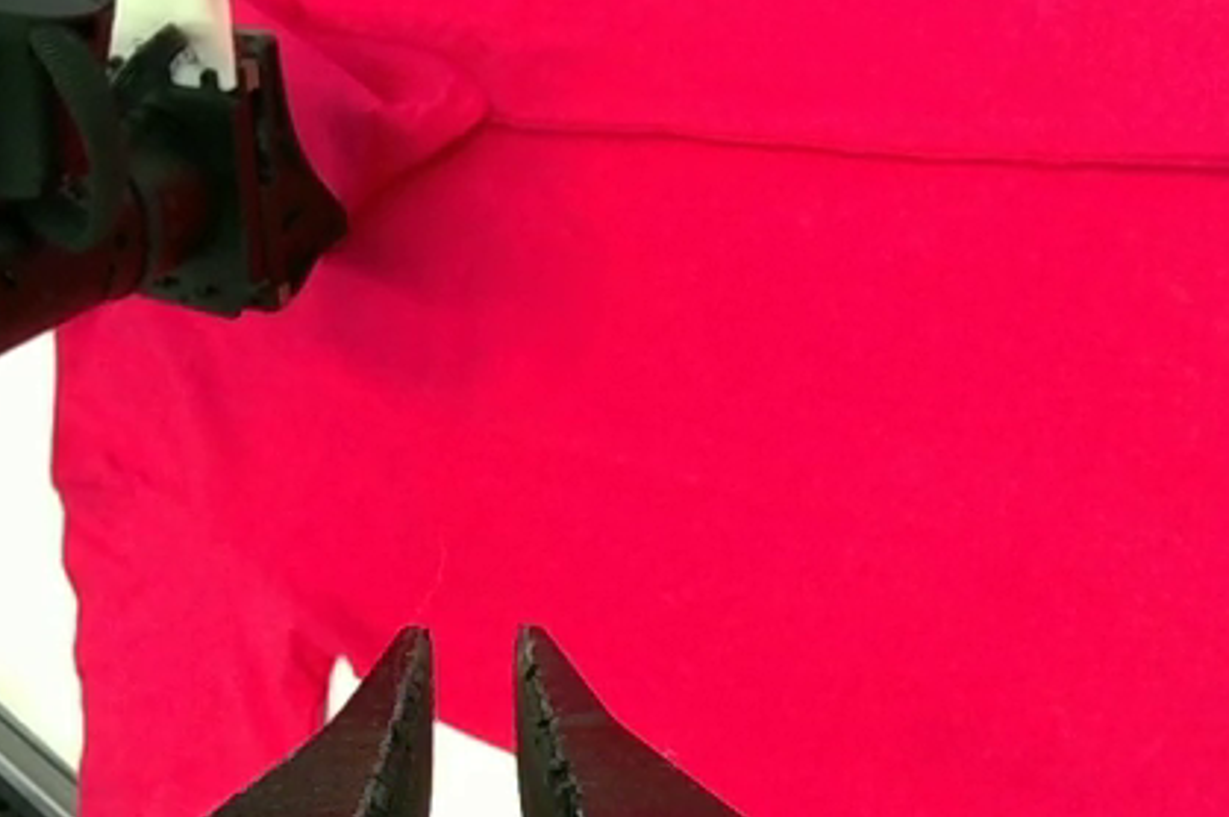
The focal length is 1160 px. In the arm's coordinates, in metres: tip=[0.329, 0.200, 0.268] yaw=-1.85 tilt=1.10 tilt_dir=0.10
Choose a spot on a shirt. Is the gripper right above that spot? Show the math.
Shirt: at (851, 289)
Spot straight below the gripper: (975, 603)
Error right in the picture ~ -0.034 m
Error up in the picture ~ 0.104 m
Picture right, in the arm's axes = (cos(yaw), sin(yaw)) = (cos(-1.85), sin(-1.85)) = (-0.276, -0.961)
Picture up, in the arm's axes = (-sin(yaw), cos(yaw)) = (0.961, -0.276)
Move = error right * picture right + error up * picture up = -0.034 * (-0.276, -0.961) + 0.104 * (0.961, -0.276) = (0.109, 0.004) m
Goal = tip + move = (0.329, 0.200) + (0.109, 0.004) = (0.438, 0.204) m
Distance to move = sqrt(0.109**2 + 0.004**2) = 0.109 m
Lined up (within 0.02 m)? 0.109 >= 0.02, so no
